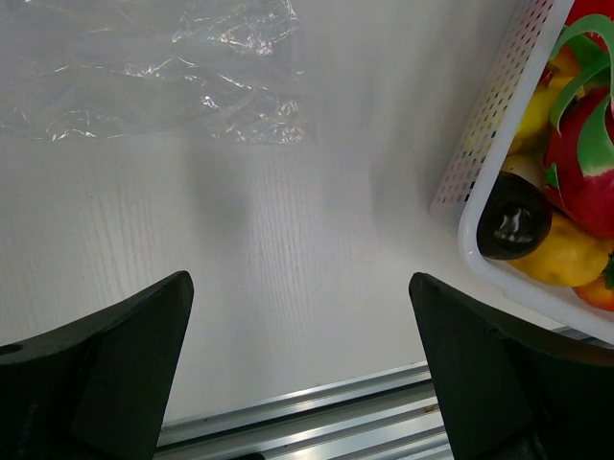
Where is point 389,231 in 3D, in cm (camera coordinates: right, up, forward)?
(7.7, 0.2, 35.3)

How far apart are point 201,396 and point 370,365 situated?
0.533 feet

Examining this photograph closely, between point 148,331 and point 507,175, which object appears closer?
point 148,331

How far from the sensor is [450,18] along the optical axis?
1.099 ft

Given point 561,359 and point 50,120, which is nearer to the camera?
point 561,359

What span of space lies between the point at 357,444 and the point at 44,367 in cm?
38.4

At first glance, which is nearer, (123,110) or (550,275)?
(123,110)

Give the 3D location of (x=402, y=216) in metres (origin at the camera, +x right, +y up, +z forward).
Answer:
(0.089, 0.017, 0.354)

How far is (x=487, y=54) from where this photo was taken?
350 mm

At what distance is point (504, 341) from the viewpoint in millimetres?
82

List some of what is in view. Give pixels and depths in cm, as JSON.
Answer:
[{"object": "zip-top bag", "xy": [163, 72], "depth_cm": 27.7}, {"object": "white tray", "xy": [480, 144], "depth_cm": 28.8}]

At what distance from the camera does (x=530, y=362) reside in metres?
0.073

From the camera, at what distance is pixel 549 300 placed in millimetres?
286

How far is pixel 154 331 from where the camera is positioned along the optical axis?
11.2 centimetres

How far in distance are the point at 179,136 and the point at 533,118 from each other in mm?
286

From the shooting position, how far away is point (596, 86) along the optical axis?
276mm

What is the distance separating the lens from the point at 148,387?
0.107m

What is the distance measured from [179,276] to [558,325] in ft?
1.538
